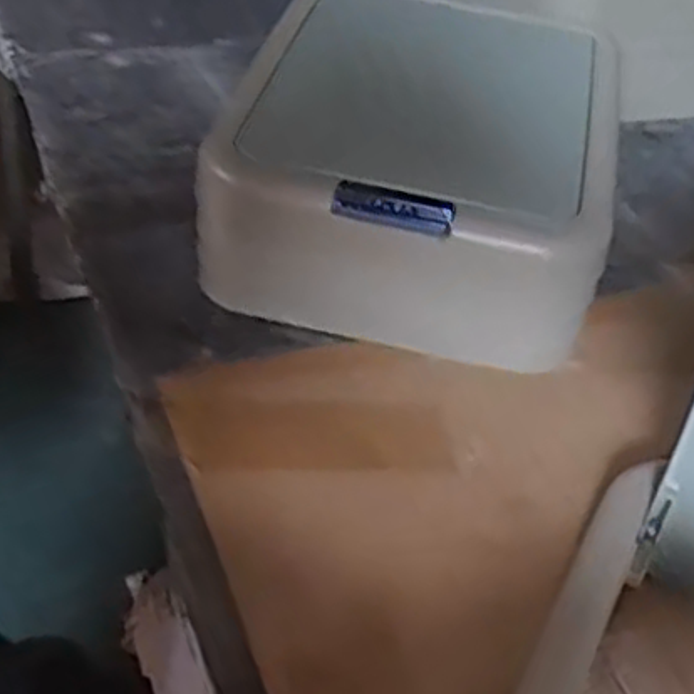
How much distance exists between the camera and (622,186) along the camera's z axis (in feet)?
2.282

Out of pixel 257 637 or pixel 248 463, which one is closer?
pixel 257 637

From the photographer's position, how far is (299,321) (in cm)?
53.1

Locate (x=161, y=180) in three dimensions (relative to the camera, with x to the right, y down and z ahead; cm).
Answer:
(-12.2, -11.0, 65.5)

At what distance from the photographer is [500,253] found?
0.482 meters

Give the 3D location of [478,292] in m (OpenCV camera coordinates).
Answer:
(0.066, -0.027, 0.498)

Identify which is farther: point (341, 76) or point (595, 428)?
point (341, 76)

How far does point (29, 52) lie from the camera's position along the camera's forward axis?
784 millimetres

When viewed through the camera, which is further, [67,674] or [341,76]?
[341,76]

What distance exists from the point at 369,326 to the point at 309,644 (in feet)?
0.585

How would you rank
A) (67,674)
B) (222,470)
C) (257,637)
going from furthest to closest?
(222,470)
(257,637)
(67,674)

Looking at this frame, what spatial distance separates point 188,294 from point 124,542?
90.3 cm

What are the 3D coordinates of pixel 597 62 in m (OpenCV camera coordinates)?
(0.154, -0.174, 0.604)

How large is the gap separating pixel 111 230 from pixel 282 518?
9.57 inches

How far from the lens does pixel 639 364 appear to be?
54.8cm

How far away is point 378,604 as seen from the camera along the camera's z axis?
41.9 cm

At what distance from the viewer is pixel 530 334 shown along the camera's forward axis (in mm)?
513

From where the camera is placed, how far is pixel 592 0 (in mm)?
711

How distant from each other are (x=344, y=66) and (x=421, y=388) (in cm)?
21.0

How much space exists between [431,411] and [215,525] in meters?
0.126

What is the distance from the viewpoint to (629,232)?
2.127ft

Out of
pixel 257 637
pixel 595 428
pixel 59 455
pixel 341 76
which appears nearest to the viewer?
pixel 257 637

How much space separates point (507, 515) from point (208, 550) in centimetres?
13.5
